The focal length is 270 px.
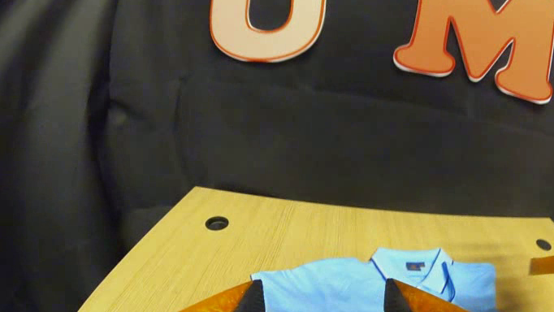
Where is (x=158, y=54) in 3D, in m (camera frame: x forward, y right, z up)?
(0.581, -0.317, 0.297)

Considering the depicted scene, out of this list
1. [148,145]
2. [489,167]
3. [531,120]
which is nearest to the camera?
[531,120]

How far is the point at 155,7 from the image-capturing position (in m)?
0.525

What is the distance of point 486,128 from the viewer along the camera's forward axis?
17.21 inches

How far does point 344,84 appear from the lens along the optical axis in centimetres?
49.6

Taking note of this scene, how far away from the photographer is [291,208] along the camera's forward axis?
0.634 metres

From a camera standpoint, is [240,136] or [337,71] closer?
[337,71]

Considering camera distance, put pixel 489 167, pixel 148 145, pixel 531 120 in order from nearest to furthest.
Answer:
pixel 531 120 → pixel 489 167 → pixel 148 145

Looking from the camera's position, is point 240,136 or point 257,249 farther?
point 240,136

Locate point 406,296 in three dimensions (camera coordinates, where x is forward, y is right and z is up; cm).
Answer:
(10.7, 6.6, -8.6)

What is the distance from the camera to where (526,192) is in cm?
45.3

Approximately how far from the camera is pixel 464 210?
540 mm

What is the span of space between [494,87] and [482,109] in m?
0.065

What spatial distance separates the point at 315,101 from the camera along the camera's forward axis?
0.537m

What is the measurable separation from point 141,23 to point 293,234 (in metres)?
0.721

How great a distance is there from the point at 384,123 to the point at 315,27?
0.272m

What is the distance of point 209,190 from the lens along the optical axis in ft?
2.355

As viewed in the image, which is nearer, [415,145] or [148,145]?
[415,145]

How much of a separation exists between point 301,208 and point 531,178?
2.076ft

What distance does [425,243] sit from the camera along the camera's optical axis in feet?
1.564

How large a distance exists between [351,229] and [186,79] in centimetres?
57.7

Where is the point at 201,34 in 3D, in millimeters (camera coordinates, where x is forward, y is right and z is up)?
(542, -191, 327)

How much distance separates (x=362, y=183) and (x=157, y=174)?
21.92 inches
